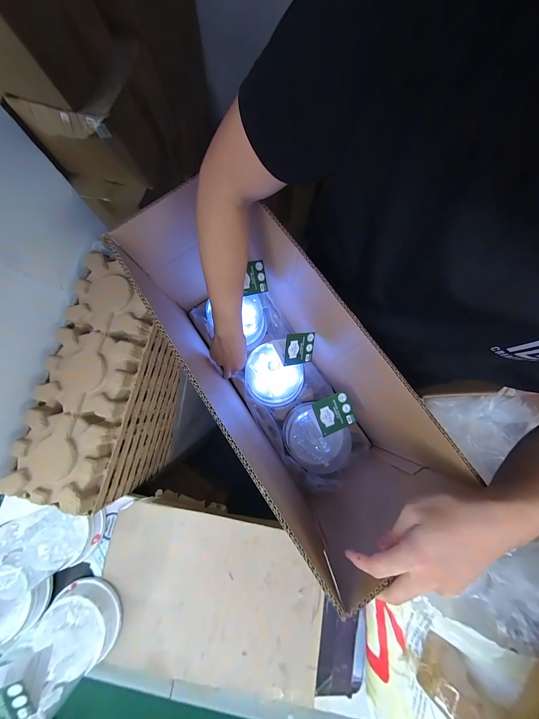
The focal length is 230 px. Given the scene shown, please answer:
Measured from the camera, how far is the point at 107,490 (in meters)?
0.475

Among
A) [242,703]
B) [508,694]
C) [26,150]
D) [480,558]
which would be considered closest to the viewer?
[480,558]

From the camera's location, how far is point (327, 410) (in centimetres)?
41.0

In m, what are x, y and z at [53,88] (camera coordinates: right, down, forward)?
(-0.847, -1.063, 0.897)

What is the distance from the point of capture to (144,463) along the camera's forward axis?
0.602 metres

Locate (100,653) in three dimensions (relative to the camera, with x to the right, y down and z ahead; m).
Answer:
(-0.339, 0.590, 0.459)

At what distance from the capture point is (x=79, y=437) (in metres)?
0.452

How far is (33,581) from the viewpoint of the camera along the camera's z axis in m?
0.427

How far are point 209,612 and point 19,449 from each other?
51.9 cm

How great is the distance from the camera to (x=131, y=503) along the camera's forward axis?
53.9 centimetres

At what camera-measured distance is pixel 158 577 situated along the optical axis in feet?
1.682

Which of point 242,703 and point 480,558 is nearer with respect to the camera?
point 480,558

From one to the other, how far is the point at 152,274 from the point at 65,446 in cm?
37.8

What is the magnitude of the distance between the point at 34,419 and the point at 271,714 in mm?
758

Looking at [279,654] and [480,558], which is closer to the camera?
[480,558]

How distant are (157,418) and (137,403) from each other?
121mm

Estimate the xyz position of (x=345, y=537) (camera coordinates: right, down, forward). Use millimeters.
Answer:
(112, 262, 336)

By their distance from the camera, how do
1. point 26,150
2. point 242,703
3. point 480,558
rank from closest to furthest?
point 480,558 < point 26,150 < point 242,703

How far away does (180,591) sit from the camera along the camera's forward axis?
50.5cm

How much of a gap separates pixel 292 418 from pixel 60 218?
0.719m

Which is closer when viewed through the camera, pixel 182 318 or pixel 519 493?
pixel 519 493

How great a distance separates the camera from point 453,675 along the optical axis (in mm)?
323

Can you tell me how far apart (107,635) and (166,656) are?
0.426 feet
